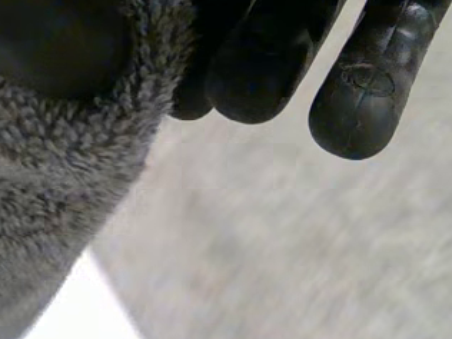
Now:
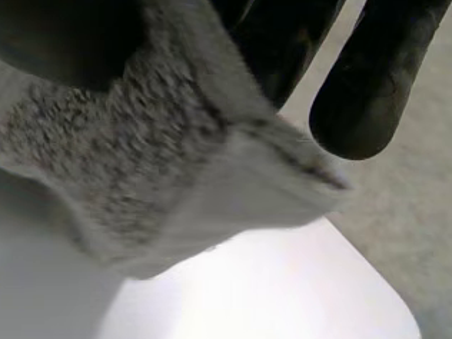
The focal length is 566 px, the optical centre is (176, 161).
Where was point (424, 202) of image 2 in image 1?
out of view
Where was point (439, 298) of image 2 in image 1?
out of view
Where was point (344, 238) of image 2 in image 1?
out of view
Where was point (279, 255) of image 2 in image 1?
out of view
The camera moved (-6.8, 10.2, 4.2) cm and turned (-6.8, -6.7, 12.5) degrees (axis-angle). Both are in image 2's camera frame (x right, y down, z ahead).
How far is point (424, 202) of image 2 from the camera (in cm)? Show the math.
In image 1: out of view, so can't triangulate
Depth by eye ≈ 63.5 cm
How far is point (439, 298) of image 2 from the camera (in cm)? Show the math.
In image 1: out of view, so can't triangulate
Depth by eye ≈ 65.6 cm
